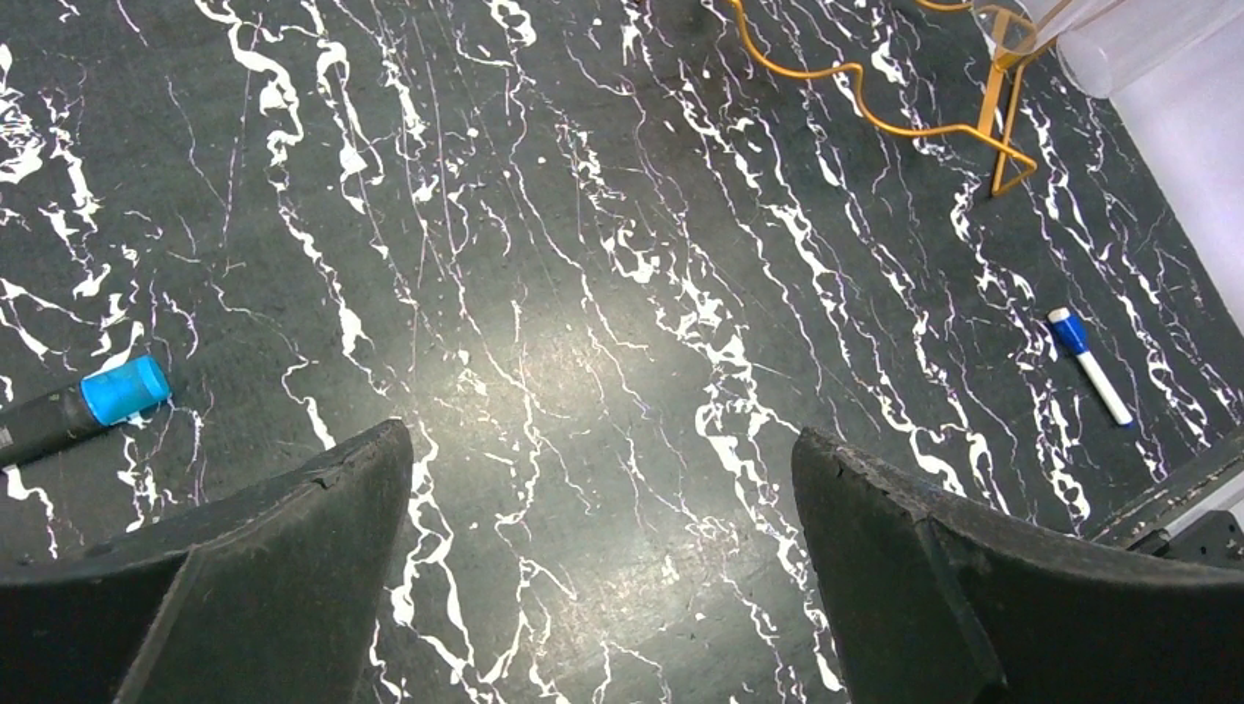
ok so the blue-capped marker at (1068, 330) and the blue cap at (126, 389), which one is further away from the camera in this shot
A. the blue cap
B. the blue-capped marker
B
Q: distance between the blue cap at (126, 389) and the blue-capped marker at (1068, 330)?
A. 0.38 m
B. 0.22 m
C. 0.13 m
D. 0.66 m
D
